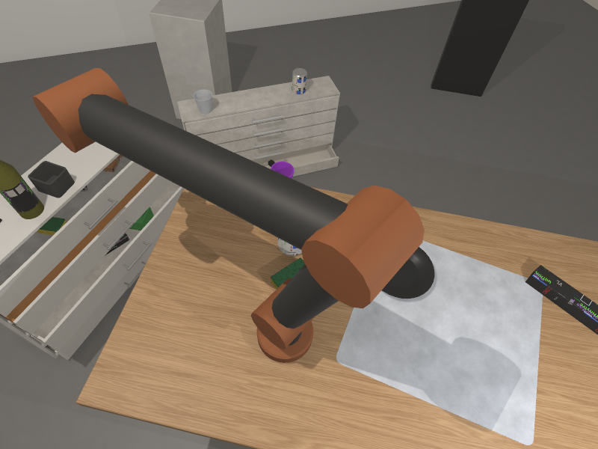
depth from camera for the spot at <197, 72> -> approx. 223.2 cm
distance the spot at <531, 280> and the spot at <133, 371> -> approx. 98.2 cm
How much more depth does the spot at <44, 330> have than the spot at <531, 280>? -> approx. 46.2 cm
